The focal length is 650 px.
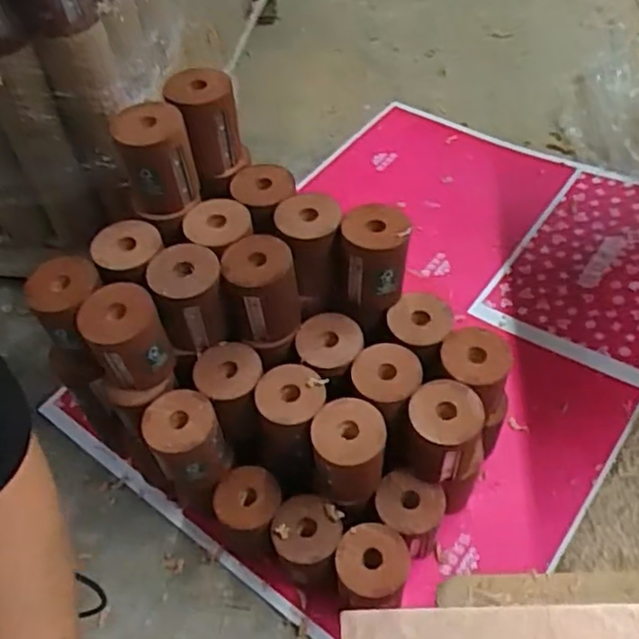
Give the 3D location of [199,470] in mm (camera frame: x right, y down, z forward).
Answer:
(-133, 167, 726)

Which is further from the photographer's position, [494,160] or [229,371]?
[494,160]

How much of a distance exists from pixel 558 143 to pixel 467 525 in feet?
2.625

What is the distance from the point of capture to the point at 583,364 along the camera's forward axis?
0.943 m

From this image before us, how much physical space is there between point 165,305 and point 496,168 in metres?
0.770

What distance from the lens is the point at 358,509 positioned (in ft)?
2.429

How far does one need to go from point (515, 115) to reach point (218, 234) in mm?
1057

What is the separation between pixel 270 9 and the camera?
4.899 feet

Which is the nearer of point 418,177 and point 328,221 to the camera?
point 328,221

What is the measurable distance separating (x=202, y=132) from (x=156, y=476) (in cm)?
44.2

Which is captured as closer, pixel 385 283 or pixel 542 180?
pixel 385 283

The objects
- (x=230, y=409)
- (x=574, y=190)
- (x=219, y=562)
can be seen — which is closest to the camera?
(x=230, y=409)

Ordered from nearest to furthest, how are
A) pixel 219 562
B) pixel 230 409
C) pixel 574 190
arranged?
pixel 230 409, pixel 219 562, pixel 574 190

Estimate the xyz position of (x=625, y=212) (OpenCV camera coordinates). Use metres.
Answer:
(0.514, -0.179, 1.097)

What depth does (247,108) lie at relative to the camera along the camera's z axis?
1.424 metres

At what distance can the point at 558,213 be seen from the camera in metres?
1.131

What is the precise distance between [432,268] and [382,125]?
0.388 metres

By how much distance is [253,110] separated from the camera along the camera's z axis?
4.658 ft

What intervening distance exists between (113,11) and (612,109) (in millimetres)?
915

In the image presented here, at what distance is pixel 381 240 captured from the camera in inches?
28.40

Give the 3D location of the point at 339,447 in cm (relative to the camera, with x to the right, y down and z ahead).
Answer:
(2.1, 13.5, 68.7)

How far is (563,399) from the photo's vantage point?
2.962ft

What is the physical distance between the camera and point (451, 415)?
69.6 cm
